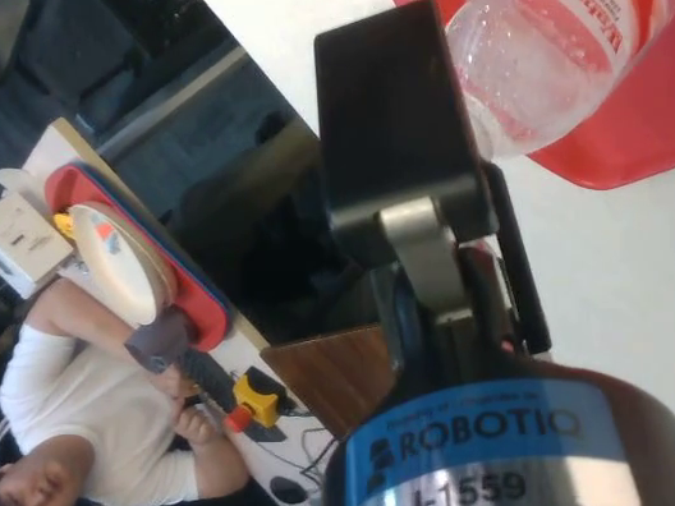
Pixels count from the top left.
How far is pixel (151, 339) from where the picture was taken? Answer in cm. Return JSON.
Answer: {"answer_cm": 132.7}
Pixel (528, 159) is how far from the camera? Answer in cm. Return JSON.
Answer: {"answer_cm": 56.2}
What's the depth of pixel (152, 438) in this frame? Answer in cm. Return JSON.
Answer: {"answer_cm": 187.3}
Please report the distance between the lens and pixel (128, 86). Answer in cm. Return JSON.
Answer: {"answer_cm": 150.5}
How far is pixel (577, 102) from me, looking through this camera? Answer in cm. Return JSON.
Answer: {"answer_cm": 29.0}
